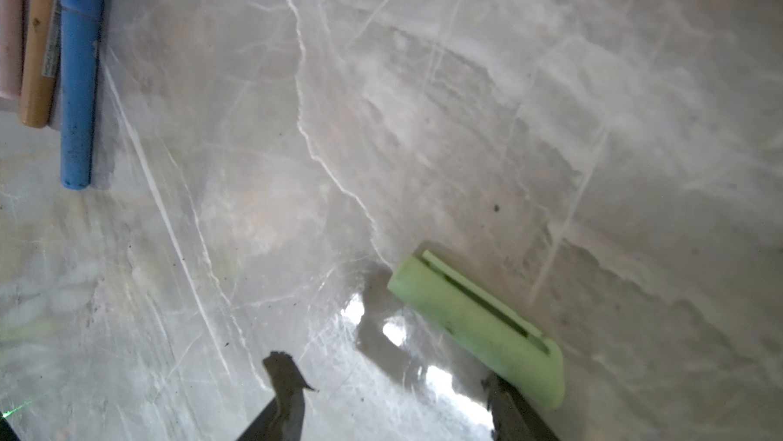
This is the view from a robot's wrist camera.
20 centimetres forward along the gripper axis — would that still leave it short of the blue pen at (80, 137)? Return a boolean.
false
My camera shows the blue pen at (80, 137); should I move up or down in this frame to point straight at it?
up
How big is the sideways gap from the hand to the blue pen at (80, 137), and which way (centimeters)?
16.0 centimetres left
